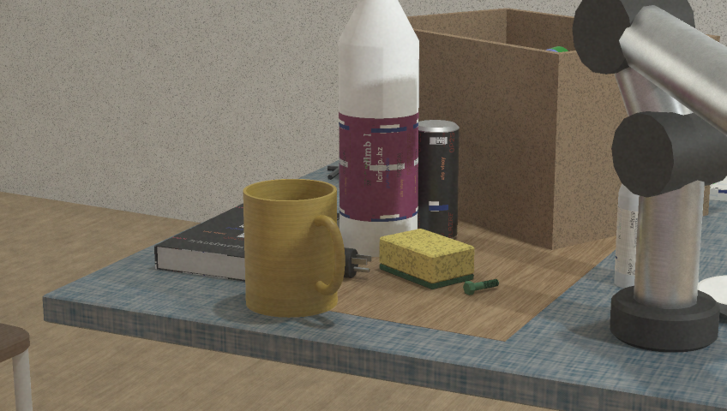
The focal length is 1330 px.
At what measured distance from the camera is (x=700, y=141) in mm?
1142

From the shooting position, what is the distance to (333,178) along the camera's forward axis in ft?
5.970

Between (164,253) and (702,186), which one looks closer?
(702,186)

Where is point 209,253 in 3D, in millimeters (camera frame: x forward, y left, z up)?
(1386, 161, -50)

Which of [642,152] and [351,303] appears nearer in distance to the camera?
[642,152]

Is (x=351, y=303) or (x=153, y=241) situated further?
(x=153, y=241)

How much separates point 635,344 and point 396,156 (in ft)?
1.216

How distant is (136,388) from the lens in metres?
3.226

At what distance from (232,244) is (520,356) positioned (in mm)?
384

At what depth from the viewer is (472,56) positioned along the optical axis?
1.546 metres

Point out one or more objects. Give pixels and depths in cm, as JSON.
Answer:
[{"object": "mug", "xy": [291, 247], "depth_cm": 124.9}, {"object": "can", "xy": [438, 177], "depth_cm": 148.8}]

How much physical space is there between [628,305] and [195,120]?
353.2 cm

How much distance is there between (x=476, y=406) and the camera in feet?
10.225

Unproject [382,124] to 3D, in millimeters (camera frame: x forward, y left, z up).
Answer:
(1421, -21, 87)

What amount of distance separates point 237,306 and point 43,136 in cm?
384.1

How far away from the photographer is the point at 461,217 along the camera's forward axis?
1608mm

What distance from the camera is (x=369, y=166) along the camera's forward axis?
1.434 meters

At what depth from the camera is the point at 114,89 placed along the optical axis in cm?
475.2
